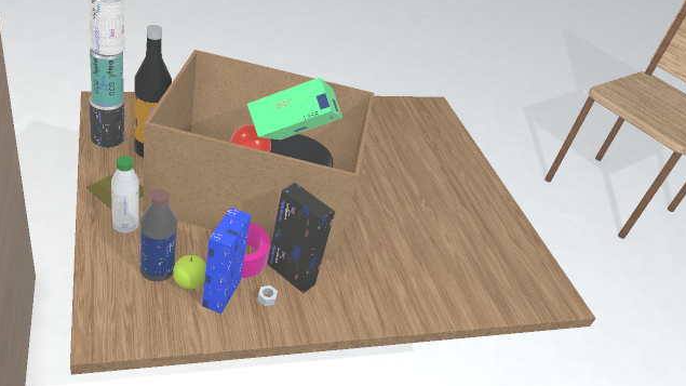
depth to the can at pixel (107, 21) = 122.1 cm
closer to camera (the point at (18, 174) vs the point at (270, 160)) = the point at (270, 160)
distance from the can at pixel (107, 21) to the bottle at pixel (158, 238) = 45.1 cm
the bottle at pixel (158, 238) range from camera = 109.5 cm
